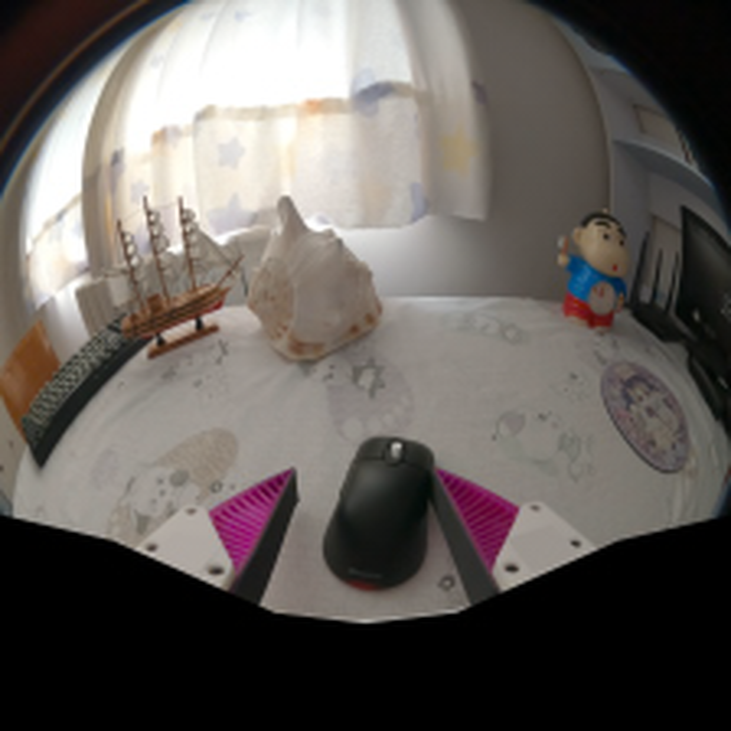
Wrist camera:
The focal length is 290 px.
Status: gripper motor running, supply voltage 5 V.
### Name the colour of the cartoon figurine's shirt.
Blue.

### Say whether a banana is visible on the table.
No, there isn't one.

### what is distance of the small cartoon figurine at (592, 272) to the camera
357 millimetres

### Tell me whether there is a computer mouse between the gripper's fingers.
Yes, there is.

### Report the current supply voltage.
The supply voltage is 5 V.

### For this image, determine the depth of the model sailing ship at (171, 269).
325 millimetres

